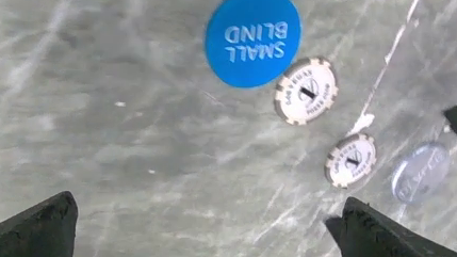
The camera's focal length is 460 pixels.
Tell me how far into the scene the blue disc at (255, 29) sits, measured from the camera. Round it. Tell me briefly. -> The z-distance from the camera to the blue disc at (255, 29) is 22 cm.
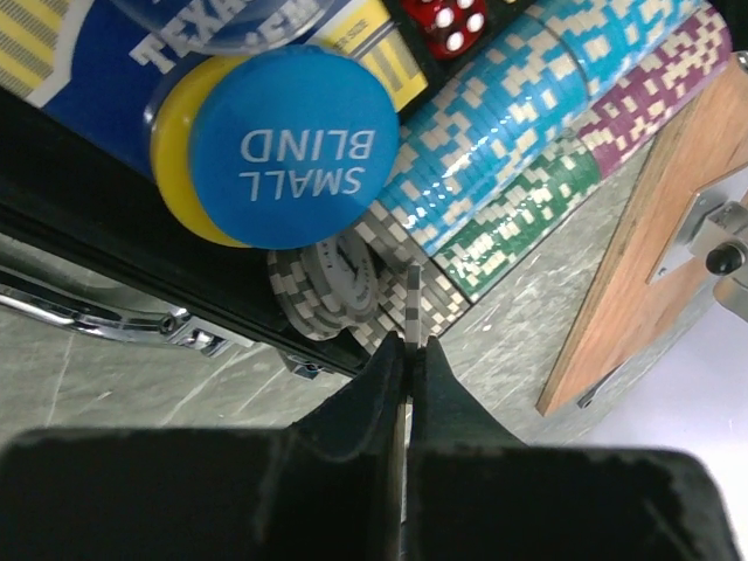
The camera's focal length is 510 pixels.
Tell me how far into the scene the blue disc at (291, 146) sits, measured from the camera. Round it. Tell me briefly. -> The z-distance from the camera to the blue disc at (291, 146) is 11 cm.
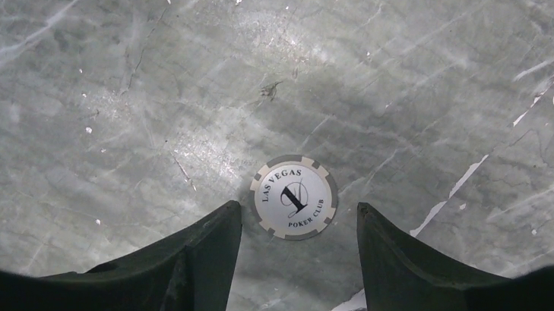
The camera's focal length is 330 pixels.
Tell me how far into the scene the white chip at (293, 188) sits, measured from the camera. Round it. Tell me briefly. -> The z-distance from the camera to the white chip at (293, 188) is 15 cm.
